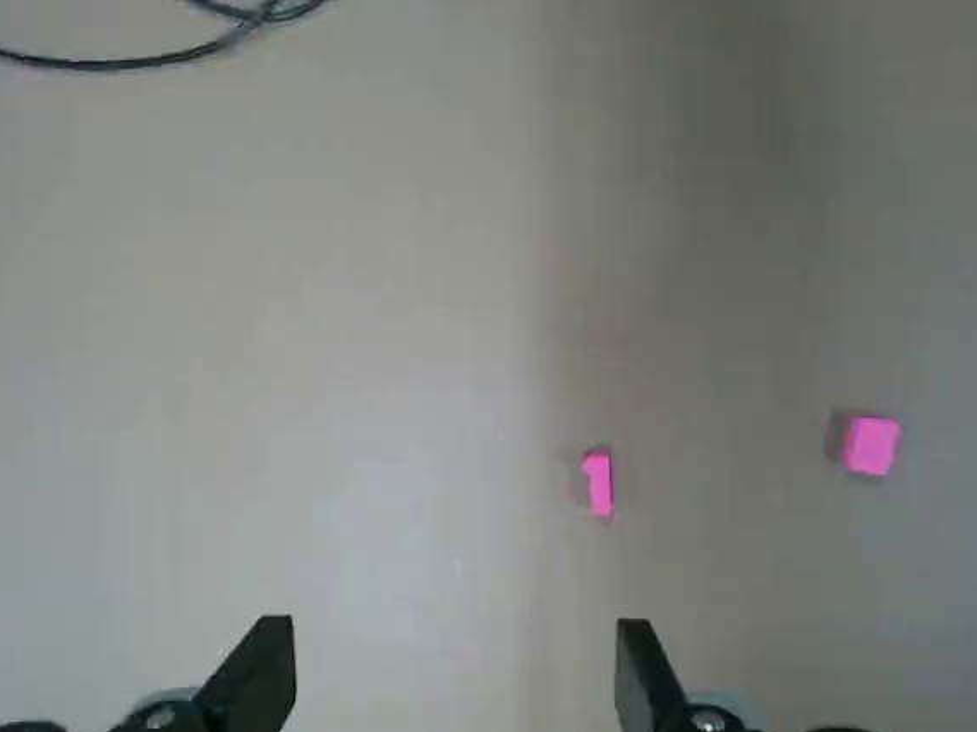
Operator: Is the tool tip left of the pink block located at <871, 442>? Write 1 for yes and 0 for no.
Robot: 1
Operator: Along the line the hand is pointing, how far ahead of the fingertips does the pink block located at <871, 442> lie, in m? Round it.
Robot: 0.24
